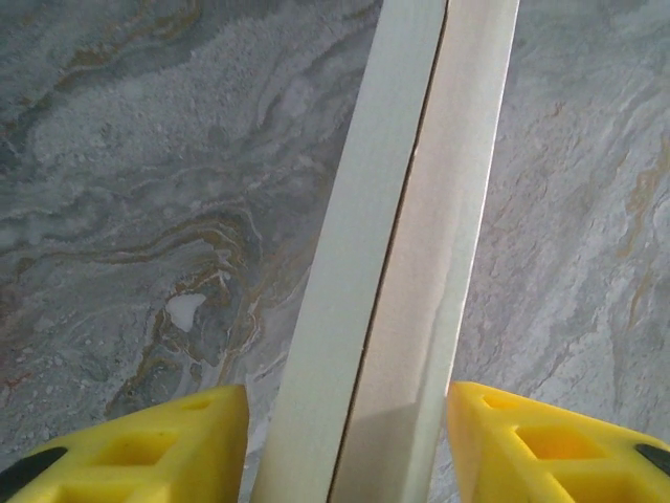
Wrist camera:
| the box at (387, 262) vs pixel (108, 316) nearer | box at (387, 262) |
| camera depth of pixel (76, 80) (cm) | 23.0 |
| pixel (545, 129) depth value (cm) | 23.5 |
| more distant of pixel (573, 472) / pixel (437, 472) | pixel (437, 472) |
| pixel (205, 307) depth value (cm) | 22.3 |
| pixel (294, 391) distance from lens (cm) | 9.1 |
